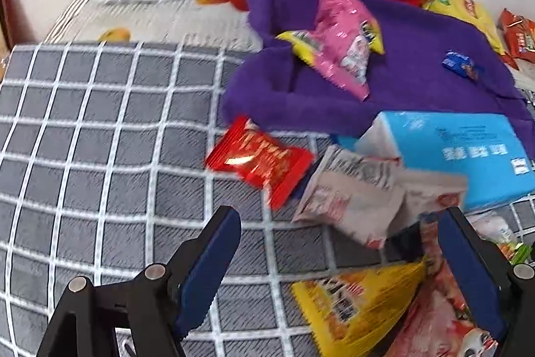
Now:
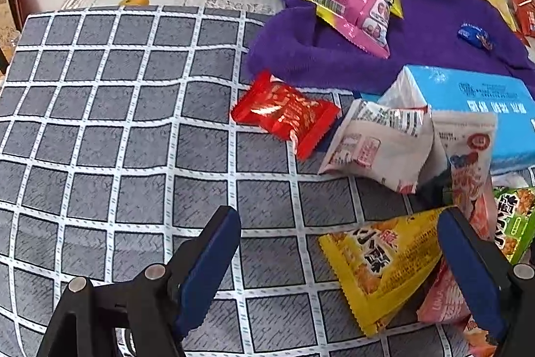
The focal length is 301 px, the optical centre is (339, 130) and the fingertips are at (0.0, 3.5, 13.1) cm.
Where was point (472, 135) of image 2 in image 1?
[442, 194]
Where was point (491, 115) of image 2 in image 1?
[462, 174]
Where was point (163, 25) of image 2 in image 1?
[142, 64]
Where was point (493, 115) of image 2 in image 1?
[466, 169]
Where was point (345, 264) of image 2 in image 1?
[316, 311]
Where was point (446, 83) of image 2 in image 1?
[422, 129]
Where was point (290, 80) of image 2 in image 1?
[267, 124]
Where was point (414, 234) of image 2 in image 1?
[380, 289]
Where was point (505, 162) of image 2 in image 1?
[483, 206]
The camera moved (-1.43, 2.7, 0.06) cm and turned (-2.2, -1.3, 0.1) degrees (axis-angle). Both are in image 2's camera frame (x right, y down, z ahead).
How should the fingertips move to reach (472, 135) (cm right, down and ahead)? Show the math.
Same point in image 1: (442, 194)
Lens distortion: too large to triangulate
Depth ≈ 15.7 cm
Right of the camera ≈ 7.5 cm
Down from the camera ≈ 0.2 cm
From the fingertips = (right, down, depth) − fingertips = (7.5, 0.2, 15.7) − (0.0, 3.5, 13.1) = (7.5, -3.3, 2.6) cm
Is that point where the fingertips would close? no
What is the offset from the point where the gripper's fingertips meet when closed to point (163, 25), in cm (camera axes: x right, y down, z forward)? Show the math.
Same point in image 1: (142, 64)
Lens distortion: too large to triangulate
Depth ≈ 23.1 cm
Right of the camera ≈ -16.3 cm
Down from the camera ≈ -9.8 cm
From the fingertips = (right, down, depth) − fingertips = (-16.3, -9.8, 23.1) − (0.0, 3.5, 13.1) = (-16.3, -13.3, 10.0) cm
Is that point where the fingertips would close? no
